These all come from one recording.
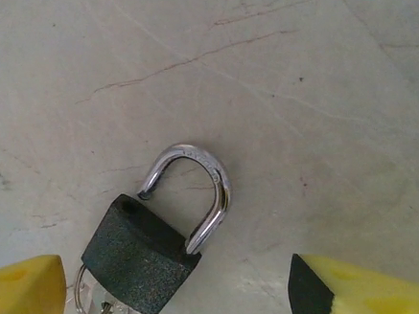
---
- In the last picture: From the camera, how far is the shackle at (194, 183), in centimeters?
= 11.4
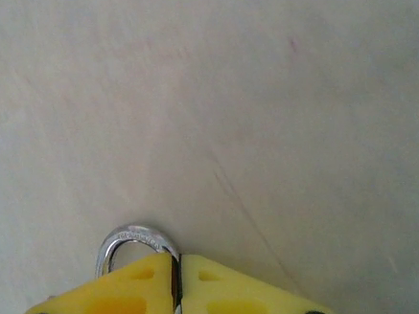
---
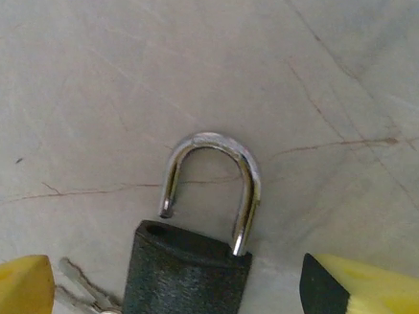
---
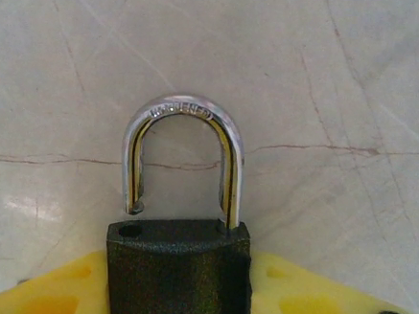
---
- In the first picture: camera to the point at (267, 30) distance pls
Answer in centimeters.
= 9.3
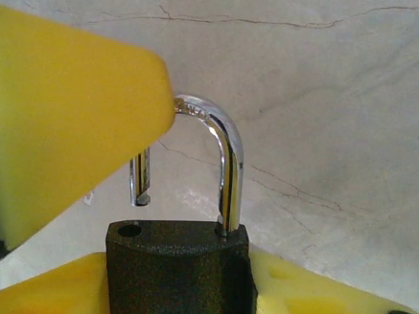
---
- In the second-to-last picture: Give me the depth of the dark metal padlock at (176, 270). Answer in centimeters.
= 8.1
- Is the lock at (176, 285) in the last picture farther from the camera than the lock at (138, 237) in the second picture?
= nope
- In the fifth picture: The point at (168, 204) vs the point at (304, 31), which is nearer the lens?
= point at (304, 31)
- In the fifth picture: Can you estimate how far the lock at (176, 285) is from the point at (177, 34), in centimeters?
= 9.5
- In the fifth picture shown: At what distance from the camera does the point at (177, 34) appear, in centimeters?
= 14.0
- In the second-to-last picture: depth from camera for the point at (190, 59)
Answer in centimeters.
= 8.0
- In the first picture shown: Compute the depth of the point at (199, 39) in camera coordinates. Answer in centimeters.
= 10.1
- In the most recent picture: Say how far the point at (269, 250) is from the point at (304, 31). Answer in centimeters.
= 7.3
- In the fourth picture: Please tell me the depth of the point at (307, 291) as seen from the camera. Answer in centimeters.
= 7.6
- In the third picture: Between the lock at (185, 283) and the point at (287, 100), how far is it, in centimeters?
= 5.2
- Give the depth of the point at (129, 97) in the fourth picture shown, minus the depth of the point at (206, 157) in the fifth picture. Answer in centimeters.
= -6.0
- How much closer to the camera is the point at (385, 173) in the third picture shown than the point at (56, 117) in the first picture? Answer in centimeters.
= 3.8
